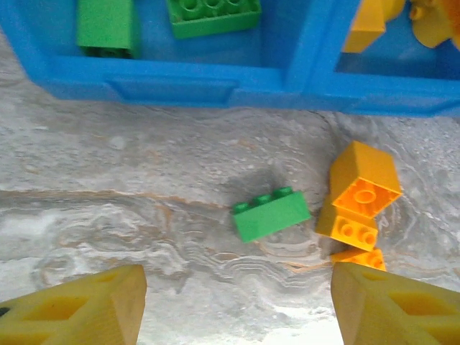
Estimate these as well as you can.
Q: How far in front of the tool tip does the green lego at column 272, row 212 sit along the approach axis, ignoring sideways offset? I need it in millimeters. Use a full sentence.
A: Along where the gripper points, the separation between its tips and the green lego at column 272, row 212 is 85 mm.
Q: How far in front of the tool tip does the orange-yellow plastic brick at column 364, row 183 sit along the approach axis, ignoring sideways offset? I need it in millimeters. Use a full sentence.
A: Along where the gripper points, the separation between its tips and the orange-yellow plastic brick at column 364, row 183 is 98 mm.
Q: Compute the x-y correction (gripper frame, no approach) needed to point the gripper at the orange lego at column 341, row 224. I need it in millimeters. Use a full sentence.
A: The sideways and vertical offset from the gripper's axis to the orange lego at column 341, row 224 is 71 mm to the right and 42 mm down.
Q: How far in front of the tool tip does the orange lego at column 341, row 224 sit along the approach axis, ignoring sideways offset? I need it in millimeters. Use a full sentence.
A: Along where the gripper points, the separation between its tips and the orange lego at column 341, row 224 is 89 mm.
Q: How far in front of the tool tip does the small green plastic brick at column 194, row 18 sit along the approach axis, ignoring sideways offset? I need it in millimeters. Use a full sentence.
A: Along where the gripper points, the separation between its tips and the small green plastic brick at column 194, row 18 is 159 mm.
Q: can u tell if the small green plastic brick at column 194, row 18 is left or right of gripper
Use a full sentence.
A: The side of the gripper that the small green plastic brick at column 194, row 18 is on is the left.
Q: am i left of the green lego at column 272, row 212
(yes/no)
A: yes
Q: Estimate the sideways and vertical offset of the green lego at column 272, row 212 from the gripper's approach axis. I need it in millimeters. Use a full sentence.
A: The alignment correction needed for the green lego at column 272, row 212 in the gripper's own frame is 23 mm to the right and 30 mm down.
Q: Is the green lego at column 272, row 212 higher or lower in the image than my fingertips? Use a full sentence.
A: In the image, the green lego at column 272, row 212 appears higher than the fingertips.
